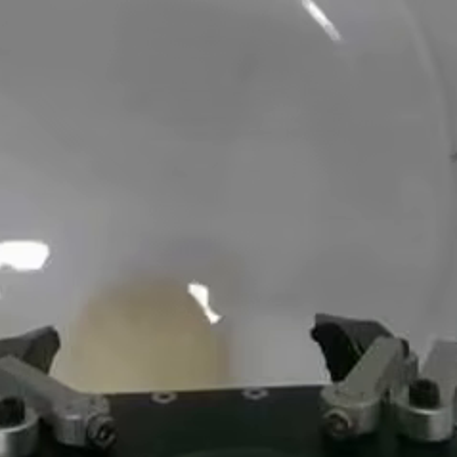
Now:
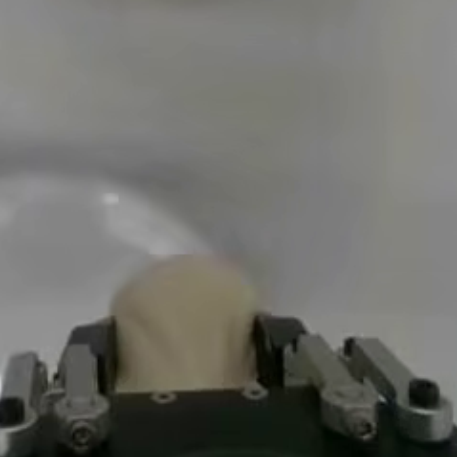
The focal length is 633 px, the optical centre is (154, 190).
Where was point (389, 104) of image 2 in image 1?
out of view
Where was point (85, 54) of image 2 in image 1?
out of view
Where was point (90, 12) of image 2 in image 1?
out of view
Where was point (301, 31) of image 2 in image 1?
out of view
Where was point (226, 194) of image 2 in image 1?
out of view
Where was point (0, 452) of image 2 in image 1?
on the gripper
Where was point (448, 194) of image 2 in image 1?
out of view
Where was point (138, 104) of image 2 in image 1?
out of view
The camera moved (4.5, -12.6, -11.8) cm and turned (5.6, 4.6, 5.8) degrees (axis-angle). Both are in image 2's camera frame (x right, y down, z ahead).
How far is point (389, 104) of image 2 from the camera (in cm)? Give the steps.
Match in image 1: out of view, so can't triangulate
Estimated depth ≈ 51.2 cm
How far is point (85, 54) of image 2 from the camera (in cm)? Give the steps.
Match in image 1: out of view, so can't triangulate
Estimated depth ≈ 47.2 cm
